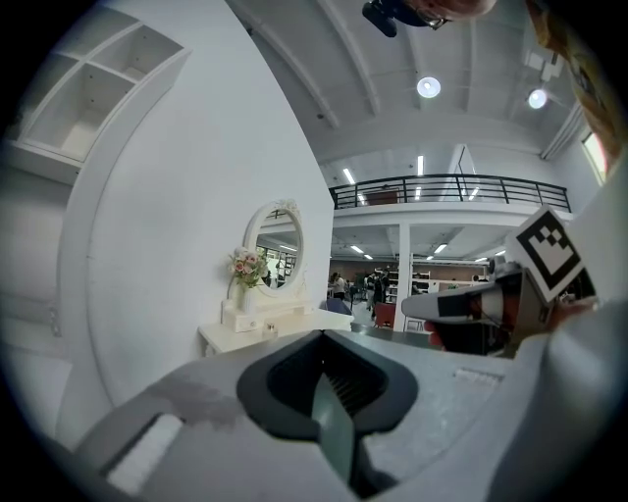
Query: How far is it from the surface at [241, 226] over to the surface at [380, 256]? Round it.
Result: about 5.9 m
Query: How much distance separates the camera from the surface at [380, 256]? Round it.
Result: about 5.9 m
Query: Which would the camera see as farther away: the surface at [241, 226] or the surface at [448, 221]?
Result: the surface at [448, 221]
